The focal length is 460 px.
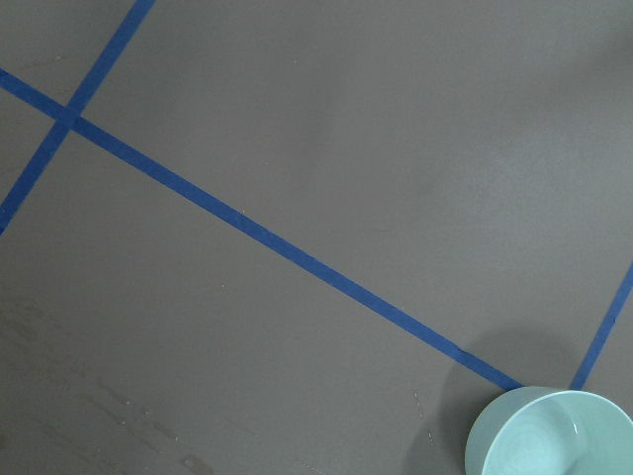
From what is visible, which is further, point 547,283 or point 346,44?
point 547,283

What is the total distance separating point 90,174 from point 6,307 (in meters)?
0.098

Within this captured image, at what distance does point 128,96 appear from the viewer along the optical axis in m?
0.296

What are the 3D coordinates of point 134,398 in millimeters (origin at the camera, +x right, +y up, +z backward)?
(-118, -103, -296)

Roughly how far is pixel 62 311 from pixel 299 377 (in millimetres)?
158

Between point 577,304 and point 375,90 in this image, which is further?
point 577,304

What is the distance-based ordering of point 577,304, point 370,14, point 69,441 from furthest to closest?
point 577,304
point 370,14
point 69,441

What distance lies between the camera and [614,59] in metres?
0.345

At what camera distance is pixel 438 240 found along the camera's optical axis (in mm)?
325

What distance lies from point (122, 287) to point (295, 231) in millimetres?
118

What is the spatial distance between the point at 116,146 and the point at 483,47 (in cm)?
26.3

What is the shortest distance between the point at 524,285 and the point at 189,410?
0.821ft

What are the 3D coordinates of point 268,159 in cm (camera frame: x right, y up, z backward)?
(-3.2, 5.3, -30.9)

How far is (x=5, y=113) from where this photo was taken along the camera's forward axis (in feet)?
0.937

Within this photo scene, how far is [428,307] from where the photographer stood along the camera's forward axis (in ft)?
1.064

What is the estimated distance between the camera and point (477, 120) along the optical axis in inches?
12.98

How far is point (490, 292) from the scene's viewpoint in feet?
1.086

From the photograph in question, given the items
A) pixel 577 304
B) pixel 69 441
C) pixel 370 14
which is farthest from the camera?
pixel 577 304

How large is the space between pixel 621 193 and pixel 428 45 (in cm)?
18.4

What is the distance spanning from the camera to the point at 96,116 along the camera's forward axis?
0.293 meters

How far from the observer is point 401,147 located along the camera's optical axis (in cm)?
32.2

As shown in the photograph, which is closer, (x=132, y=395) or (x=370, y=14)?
(x=132, y=395)

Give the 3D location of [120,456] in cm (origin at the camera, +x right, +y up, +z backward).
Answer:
(-12.7, -14.0, -29.5)
